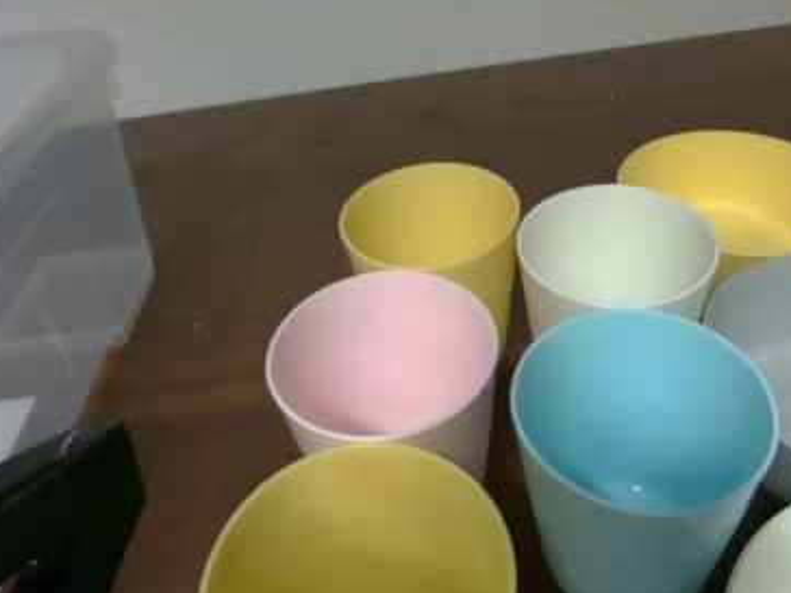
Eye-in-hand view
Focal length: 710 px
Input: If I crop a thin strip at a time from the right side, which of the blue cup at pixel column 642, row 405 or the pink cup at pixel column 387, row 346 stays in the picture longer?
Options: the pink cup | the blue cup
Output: the pink cup
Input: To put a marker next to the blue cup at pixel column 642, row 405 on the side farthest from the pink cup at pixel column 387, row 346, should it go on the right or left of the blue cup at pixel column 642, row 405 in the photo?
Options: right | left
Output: right
